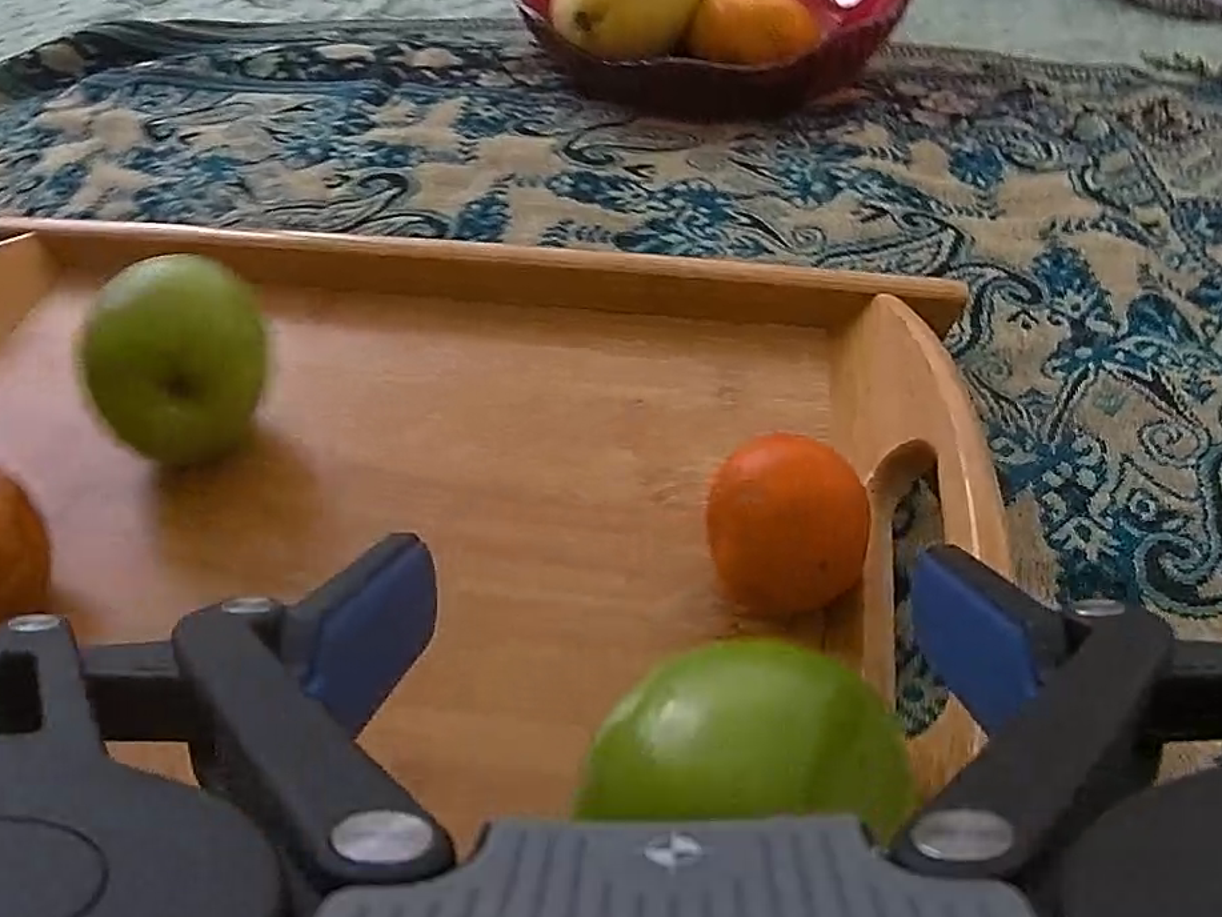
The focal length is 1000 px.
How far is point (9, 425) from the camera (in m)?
0.269
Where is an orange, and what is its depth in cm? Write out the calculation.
Location: (789, 512)
Edge pixels: (788, 433), (788, 617)
Size in the image = 617 - 433 = 184 px
Real size ≈ 4.1 cm
Distance from the camera = focal length · real size / size in the image = 1000 · 4.1 / 184 = 22.3 cm
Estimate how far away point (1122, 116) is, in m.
0.482
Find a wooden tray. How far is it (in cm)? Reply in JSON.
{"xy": [529, 409], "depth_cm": 28.3}
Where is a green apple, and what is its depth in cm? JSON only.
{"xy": [173, 337], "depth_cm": 23.6}
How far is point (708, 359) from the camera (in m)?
0.301
